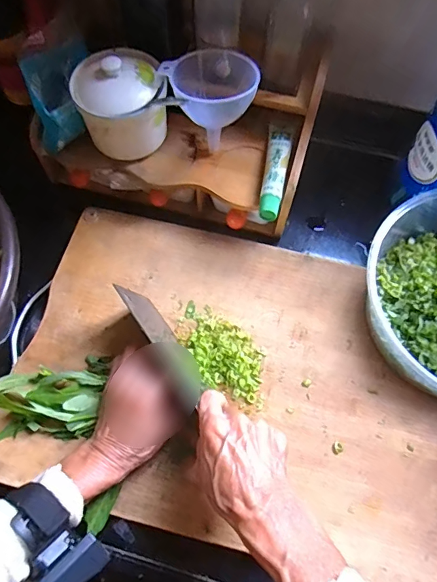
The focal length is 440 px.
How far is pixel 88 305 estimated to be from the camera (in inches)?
20.00

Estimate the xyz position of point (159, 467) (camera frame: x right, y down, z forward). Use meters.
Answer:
(-0.059, 0.176, 0.441)

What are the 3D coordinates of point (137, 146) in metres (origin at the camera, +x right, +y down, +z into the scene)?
(-0.092, -0.163, 0.500)

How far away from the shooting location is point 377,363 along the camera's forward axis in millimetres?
491

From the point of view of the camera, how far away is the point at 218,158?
1.737ft

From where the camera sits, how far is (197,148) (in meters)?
0.532

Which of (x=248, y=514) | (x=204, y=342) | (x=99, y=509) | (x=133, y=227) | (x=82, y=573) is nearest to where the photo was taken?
(x=248, y=514)

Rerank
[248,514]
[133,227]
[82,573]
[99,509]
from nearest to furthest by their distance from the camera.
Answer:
[248,514]
[82,573]
[99,509]
[133,227]

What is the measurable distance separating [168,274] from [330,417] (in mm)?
243

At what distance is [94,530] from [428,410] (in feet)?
1.176

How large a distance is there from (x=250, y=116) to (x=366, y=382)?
13.53 inches

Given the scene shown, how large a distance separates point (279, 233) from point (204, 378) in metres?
0.208

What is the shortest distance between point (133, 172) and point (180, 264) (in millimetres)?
120

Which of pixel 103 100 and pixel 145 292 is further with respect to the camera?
pixel 145 292

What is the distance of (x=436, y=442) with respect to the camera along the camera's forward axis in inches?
18.01

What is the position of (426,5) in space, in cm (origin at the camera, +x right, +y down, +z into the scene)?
(23.1, -31.6, 49.1)

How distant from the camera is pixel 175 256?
21.27 inches

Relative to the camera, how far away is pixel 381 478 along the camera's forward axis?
444 mm

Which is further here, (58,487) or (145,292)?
(145,292)

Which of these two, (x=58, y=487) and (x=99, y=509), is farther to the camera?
(x=99, y=509)

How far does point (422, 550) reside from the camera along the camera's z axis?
421mm

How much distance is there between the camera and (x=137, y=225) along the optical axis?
555 mm

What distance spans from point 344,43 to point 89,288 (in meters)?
0.408
